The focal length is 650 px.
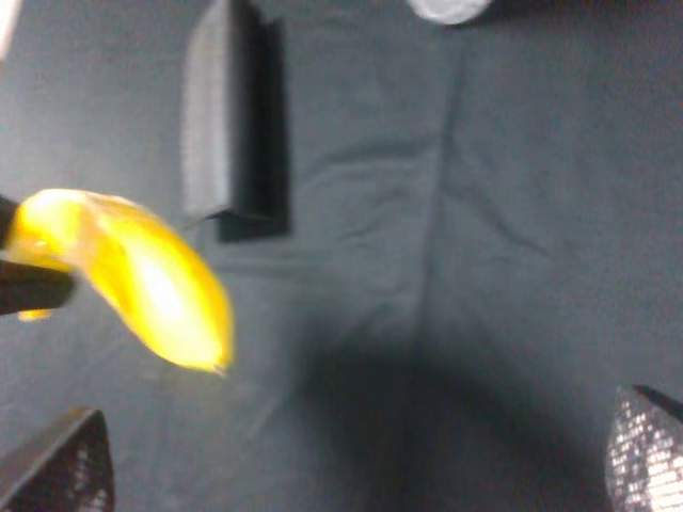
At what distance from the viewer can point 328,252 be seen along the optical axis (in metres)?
0.41

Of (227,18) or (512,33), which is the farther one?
(227,18)

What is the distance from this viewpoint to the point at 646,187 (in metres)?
0.32

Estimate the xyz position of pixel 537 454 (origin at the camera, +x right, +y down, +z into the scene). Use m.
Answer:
(0.093, 0.095, 0.316)

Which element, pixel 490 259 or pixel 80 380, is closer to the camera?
pixel 490 259

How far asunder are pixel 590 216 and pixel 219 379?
0.840 feet

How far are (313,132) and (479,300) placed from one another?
0.17 m

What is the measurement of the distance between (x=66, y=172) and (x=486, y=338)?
0.44 metres

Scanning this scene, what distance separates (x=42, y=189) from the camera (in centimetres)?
62.7

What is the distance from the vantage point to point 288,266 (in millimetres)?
430

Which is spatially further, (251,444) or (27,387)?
(27,387)

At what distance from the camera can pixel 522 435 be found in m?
0.32

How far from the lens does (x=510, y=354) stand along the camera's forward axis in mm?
335

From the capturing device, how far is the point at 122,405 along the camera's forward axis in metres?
0.49

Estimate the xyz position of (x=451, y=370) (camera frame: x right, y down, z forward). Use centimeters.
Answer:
(5.8, 6.1, 35.0)

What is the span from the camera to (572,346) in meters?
0.32

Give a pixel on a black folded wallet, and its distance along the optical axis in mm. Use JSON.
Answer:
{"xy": [215, 118], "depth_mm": 453}

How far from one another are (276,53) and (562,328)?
0.29m
